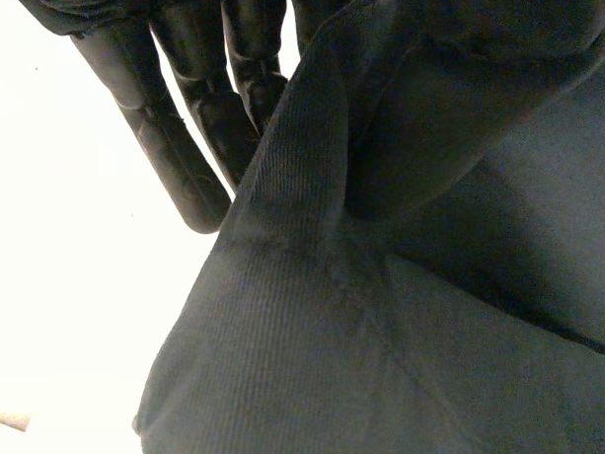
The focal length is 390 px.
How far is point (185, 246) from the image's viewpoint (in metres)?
0.65

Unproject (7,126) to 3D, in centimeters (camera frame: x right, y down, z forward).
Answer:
(-38.8, -13.2, 51.1)

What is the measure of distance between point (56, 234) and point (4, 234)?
6.1cm

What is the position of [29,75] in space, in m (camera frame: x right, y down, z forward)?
(-0.358, -0.199, 0.508)

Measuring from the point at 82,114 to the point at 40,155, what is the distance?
78 mm

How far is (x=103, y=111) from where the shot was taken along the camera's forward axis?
554 millimetres

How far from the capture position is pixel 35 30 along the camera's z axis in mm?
500

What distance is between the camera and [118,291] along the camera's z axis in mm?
621

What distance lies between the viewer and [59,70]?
1.708ft

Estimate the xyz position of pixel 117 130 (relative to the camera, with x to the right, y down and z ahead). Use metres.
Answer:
(-0.269, -0.141, 0.567)

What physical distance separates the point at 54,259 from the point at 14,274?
54mm

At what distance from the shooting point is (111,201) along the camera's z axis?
0.58 metres

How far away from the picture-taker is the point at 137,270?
0.63m

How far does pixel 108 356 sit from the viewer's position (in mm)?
576

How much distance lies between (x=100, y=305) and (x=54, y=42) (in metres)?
0.38

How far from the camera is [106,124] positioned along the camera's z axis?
1.833 feet

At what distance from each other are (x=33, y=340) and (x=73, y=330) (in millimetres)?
54

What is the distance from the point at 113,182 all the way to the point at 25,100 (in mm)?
148
